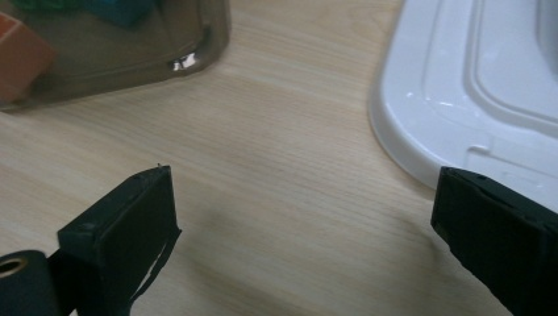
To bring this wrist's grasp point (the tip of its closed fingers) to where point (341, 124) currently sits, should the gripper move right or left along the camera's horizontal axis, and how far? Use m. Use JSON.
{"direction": "right", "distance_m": 0.019}

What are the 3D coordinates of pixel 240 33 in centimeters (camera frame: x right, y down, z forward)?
(-2.1, -6.9, 15.8)

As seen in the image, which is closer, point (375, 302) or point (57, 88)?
point (375, 302)

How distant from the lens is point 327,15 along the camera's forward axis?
0.534 ft

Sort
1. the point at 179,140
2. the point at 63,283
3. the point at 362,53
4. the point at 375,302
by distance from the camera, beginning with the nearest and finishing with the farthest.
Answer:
the point at 63,283 → the point at 375,302 → the point at 179,140 → the point at 362,53

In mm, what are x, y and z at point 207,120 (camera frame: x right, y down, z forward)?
(-33, -17, 131)

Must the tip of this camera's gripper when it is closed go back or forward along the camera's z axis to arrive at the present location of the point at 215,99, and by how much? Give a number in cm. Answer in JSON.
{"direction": "forward", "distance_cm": 2.4}

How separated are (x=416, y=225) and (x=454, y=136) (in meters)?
0.037

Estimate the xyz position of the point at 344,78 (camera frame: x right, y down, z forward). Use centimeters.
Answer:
(3.2, -3.9, 14.0)

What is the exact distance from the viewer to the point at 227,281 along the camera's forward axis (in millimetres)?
98

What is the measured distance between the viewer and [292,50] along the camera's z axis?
0.492ft

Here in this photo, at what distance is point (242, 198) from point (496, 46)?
133mm

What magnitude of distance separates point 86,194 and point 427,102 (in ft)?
0.474

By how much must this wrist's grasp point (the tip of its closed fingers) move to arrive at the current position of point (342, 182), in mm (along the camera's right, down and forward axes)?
(17, 3, 2)

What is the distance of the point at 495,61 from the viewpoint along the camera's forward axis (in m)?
0.126

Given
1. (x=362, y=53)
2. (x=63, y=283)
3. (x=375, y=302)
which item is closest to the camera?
(x=63, y=283)

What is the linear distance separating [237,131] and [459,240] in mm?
91

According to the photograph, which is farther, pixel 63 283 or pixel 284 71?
pixel 284 71

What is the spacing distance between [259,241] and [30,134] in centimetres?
11.8

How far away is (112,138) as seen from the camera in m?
0.128

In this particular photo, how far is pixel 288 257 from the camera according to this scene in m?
0.101

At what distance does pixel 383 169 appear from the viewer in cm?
11.6

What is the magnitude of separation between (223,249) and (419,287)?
0.068 meters

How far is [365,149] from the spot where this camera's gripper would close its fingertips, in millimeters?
31

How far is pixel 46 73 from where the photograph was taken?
0.473 feet

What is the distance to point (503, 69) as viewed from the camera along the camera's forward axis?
4.86 inches

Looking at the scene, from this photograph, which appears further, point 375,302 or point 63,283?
point 375,302
